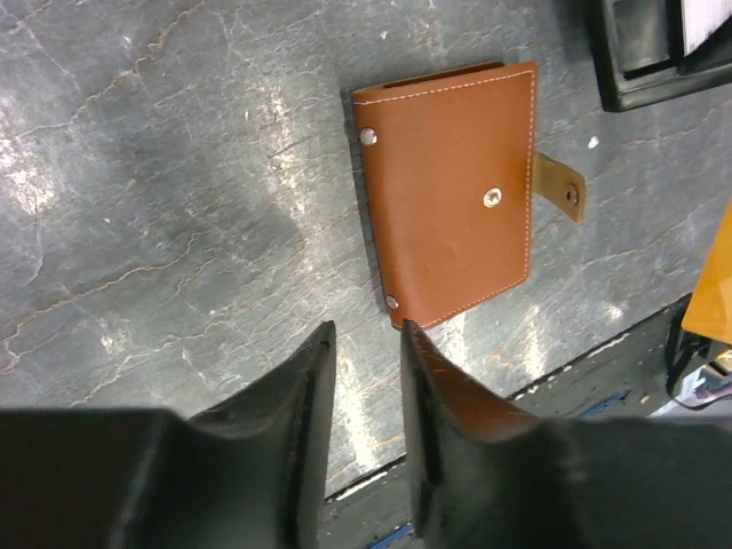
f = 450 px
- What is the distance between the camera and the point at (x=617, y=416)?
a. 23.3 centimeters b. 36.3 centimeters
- b. 36.3 centimeters
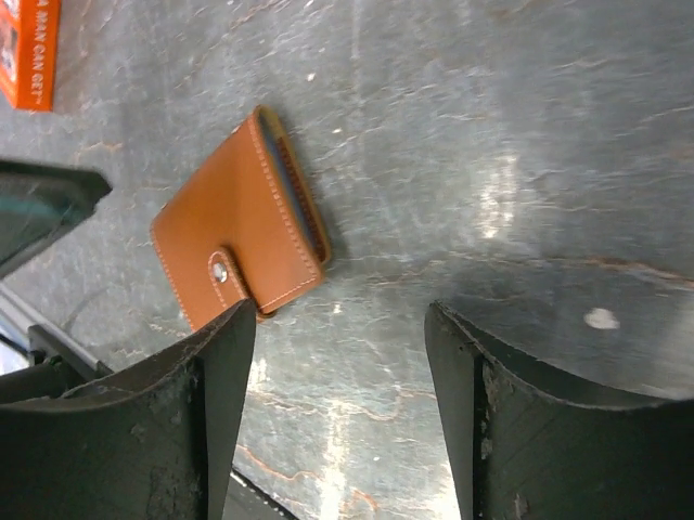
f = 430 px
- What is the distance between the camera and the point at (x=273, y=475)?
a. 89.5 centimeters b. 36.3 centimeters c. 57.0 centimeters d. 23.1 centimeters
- d. 23.1 centimeters
